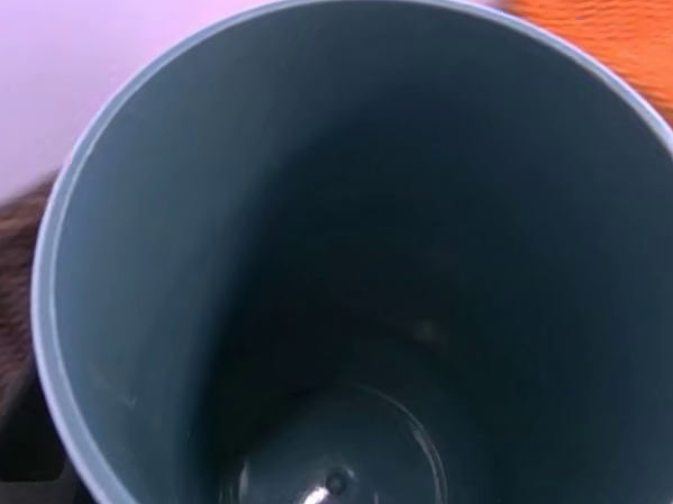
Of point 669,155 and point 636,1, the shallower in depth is point 669,155.
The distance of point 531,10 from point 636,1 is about 124 mm.
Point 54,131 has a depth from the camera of 272 mm.
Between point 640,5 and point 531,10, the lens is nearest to point 531,10.
